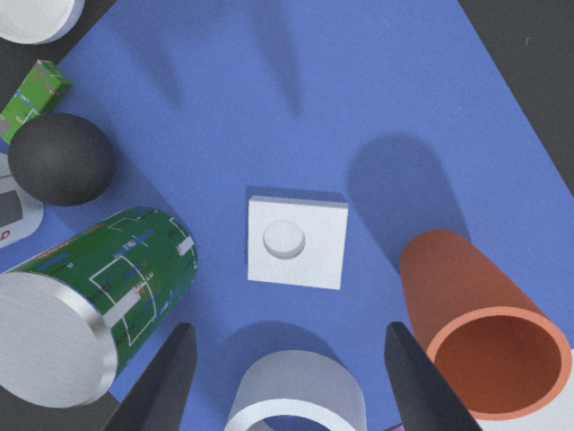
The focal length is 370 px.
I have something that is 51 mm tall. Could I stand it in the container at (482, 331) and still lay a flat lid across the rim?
Yep.

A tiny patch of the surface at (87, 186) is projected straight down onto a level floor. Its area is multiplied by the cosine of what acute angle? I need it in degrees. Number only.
63

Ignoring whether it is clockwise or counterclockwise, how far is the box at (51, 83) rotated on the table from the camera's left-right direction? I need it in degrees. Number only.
43

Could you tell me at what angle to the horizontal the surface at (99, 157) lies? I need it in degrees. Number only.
78

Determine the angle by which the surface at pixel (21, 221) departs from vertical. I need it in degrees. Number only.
0

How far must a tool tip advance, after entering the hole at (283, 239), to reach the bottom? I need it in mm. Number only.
6

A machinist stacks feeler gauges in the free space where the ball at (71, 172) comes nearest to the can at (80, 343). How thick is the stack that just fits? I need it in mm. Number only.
14

